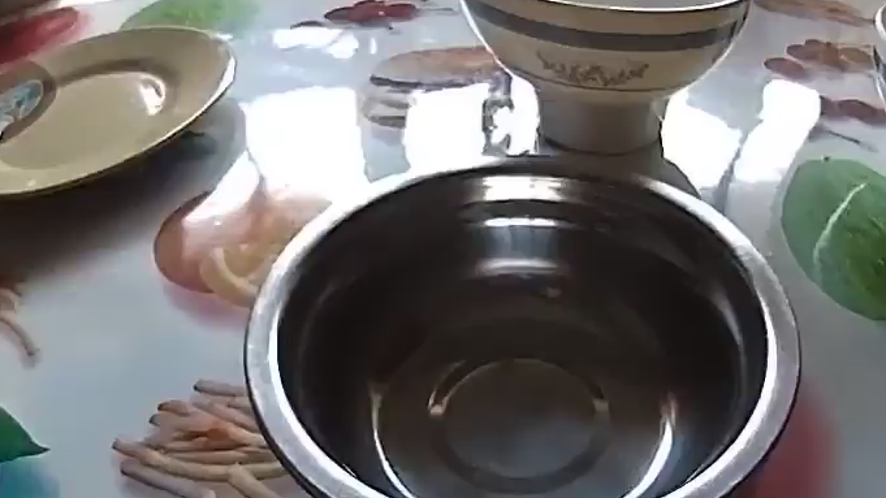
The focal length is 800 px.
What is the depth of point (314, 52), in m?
0.381
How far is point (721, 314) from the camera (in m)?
0.196
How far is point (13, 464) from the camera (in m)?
0.207
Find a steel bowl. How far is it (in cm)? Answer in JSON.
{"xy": [513, 354], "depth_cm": 22.3}
